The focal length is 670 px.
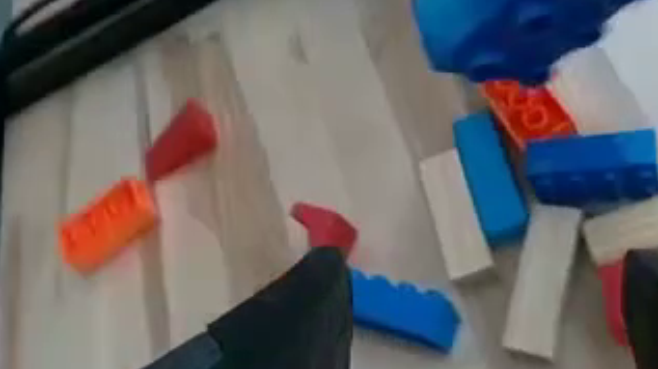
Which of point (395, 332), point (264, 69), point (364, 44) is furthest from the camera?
point (264, 69)

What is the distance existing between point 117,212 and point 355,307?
0.703 feet

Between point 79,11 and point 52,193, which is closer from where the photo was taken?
point 52,193

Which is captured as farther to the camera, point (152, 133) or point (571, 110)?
point (152, 133)

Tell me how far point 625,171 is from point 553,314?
77mm

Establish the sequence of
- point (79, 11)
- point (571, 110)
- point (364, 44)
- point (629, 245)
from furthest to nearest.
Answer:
point (79, 11) > point (364, 44) > point (571, 110) > point (629, 245)

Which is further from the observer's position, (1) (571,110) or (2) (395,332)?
(1) (571,110)

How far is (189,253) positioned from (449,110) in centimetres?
19.2

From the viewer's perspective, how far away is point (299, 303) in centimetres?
8.5

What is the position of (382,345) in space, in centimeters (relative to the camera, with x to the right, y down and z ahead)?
(3.0, 8.6, 36.5)

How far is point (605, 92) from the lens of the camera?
0.365 metres

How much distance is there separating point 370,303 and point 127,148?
274 mm

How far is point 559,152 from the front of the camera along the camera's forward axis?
1.079 feet

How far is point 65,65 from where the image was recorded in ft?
1.971

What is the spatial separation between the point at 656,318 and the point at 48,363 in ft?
1.502

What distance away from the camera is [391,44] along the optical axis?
1.508 feet

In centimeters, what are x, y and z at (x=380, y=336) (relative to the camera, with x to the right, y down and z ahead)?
(2.9, 8.2, 36.7)

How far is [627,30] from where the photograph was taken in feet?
1.233

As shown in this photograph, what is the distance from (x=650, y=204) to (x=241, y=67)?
319 mm

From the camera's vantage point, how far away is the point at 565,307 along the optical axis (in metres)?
0.319

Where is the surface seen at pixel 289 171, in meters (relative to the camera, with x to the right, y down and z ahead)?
(-0.024, -0.009, 0.452)

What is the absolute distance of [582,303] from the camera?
0.321 metres

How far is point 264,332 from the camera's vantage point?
0.077 m
